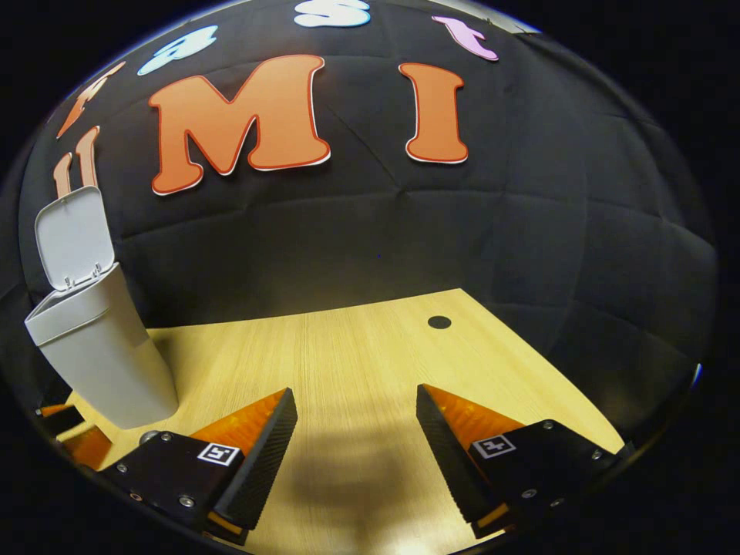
Estimate depth: pixel <311, 245>. I need it in millimetres. Just the number.
Answer:
477
What's farther from the viewpoint: pixel <173, 203> or pixel <477, 226>?
Answer:
pixel <477, 226>
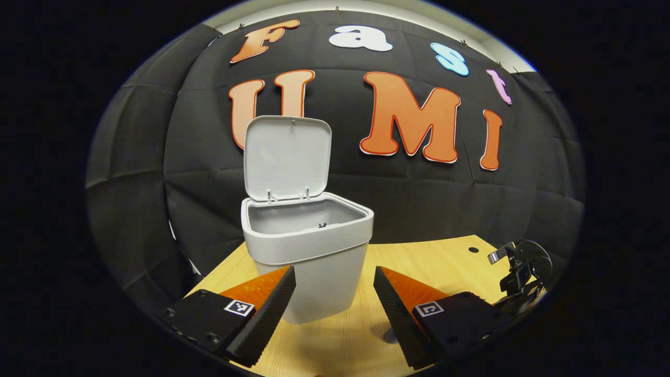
Estimate depth: pixel <241, 177>. I need it in millimetres. Just the number.
Answer:
607
What's farther from the viewpoint: pixel <395, 282> or the grey garbage bin at <309, 261>?
Answer:
grey garbage bin at <309, 261>
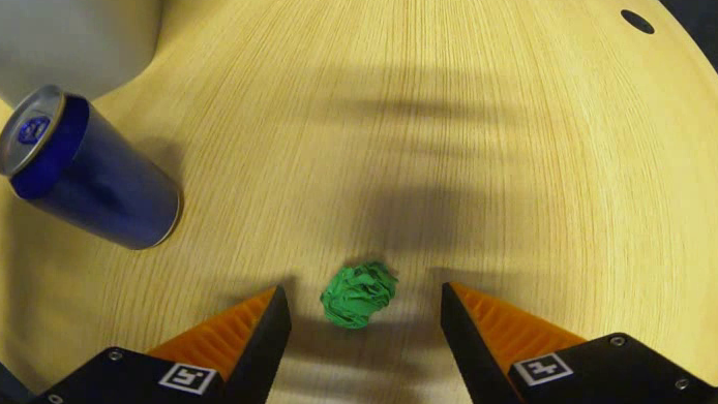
Estimate depth: pixel <476, 376>. I need it in millimetres. Just the number.
Answer:
98
